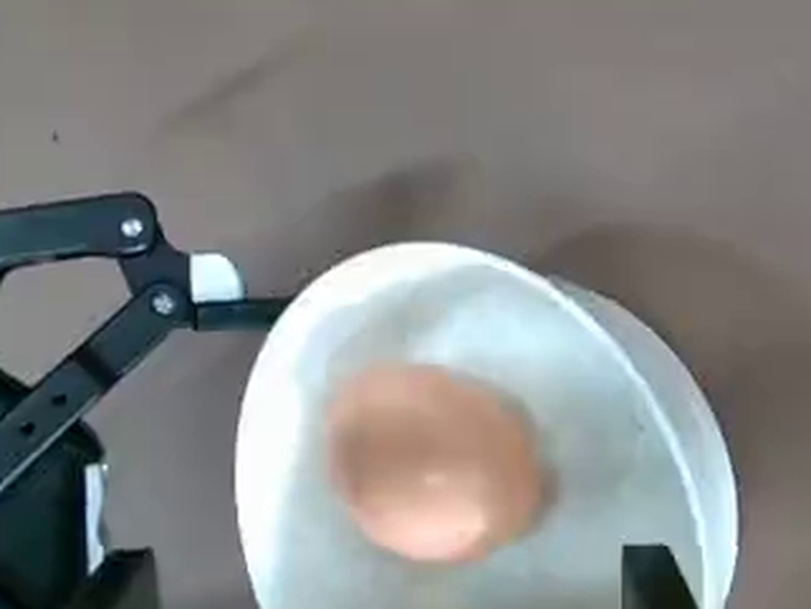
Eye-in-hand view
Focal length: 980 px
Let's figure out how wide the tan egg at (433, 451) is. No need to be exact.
The tan egg at (433, 451): about 5cm.
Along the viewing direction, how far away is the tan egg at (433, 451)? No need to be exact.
Somewhere near 21cm.
